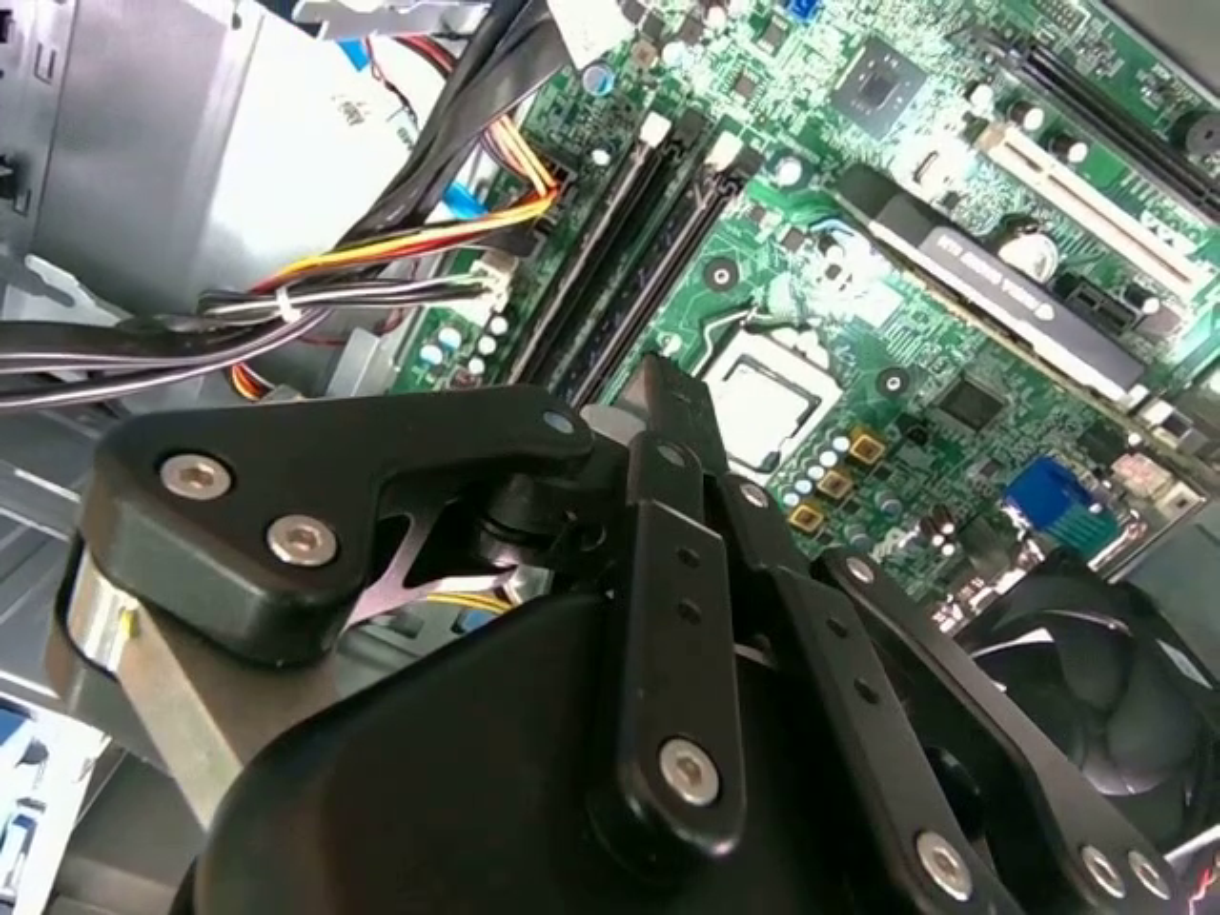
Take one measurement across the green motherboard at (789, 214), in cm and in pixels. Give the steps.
Actual size ≈ 25.2 cm
Edges: (529, 111), (1204, 379)
Size in pixels = √((1204 − 529)² + (379 − 111)²) = 726 px
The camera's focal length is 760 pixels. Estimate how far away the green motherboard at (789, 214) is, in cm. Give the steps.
Depth = focal length × actual size / size in pixels = 760 × 25.2 / 726 = 26.4 cm
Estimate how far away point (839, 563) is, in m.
0.125
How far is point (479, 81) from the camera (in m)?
0.169
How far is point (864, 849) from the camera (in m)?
0.070
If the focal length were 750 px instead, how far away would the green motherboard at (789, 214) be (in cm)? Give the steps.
Depth = focal length × actual size / size in pixels = 750 × 25.2 / 726 = 26.0 cm
